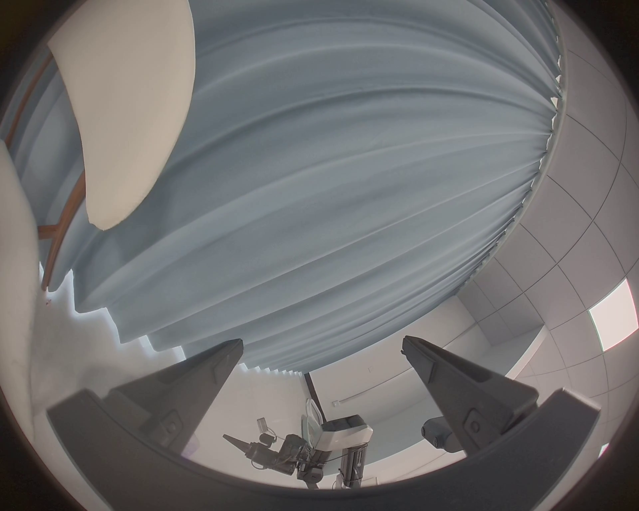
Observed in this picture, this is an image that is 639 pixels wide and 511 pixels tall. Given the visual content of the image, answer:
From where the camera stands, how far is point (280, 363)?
4.405 feet

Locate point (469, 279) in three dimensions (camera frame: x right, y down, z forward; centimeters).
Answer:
(221.4, 35.5, 203.1)

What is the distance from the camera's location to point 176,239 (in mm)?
264

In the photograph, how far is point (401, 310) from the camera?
1381 millimetres

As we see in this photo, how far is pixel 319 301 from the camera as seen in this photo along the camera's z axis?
2.295ft

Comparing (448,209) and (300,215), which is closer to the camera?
(300,215)

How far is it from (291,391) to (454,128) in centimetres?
237.8

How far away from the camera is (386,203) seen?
41.5cm

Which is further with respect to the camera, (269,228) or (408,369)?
(408,369)

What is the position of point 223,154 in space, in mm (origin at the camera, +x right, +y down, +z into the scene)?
(-172, -181, 260)

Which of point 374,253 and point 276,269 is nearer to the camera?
point 276,269

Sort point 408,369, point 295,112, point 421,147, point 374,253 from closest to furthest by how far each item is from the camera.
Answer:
point 295,112 < point 421,147 < point 374,253 < point 408,369

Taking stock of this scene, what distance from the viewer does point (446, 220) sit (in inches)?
22.32

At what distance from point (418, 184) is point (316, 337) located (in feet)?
3.21

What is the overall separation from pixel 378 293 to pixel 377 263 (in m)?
0.35

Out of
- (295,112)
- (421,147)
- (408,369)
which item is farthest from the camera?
(408,369)

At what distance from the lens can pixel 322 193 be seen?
0.40 m

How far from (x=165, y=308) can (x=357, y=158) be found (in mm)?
603

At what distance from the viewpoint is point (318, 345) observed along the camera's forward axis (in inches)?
48.03

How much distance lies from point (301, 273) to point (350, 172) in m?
0.33

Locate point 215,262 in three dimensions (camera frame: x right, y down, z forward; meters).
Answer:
(-0.255, 0.017, 0.389)

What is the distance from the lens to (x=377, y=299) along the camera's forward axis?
897 millimetres

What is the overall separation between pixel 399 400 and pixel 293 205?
277.2cm
